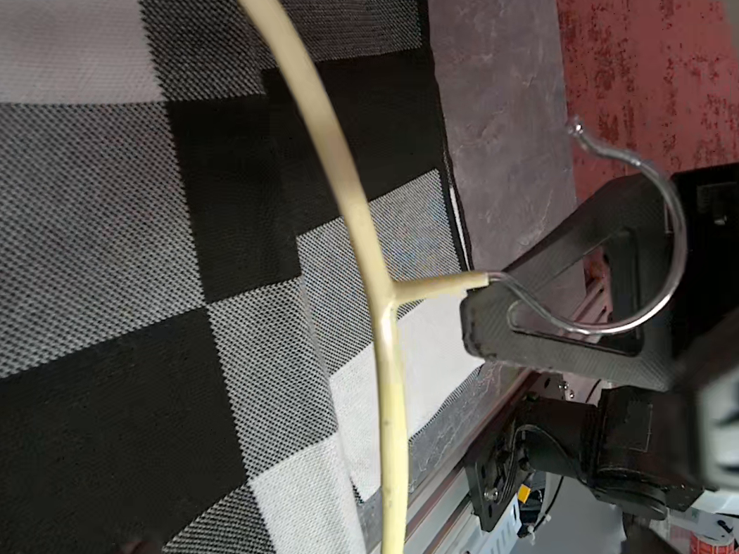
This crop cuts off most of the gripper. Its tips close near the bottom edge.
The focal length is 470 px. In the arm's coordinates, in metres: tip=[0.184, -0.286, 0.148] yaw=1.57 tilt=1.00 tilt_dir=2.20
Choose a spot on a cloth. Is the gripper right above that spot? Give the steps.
Cloth: at (6, 102)
Spot straight below the gripper: (116, 441)
Error right in the picture ~ -0.036 m
Error up in the picture ~ 0.108 m
Picture right, in the arm's axes = (cos(yaw), sin(yaw)) = (cos(1.57), sin(1.57)) = (0.001, 1.000)
Picture up, in the arm's axes = (-sin(yaw), cos(yaw)) = (-1.000, 0.001)
Move = error right * picture right + error up * picture up = -0.036 * (0.001, 1.000) + 0.108 * (-1.000, 0.001) = (-0.108, -0.036) m
New position = tip + move = (0.184, -0.286) + (-0.108, -0.036) = (0.076, -0.322) m
Length of the move = sqrt((-0.108)**2 + (-0.036)**2) = 0.114 m
Lined up (within 0.02 m)? 0.114 >= 0.02, so no
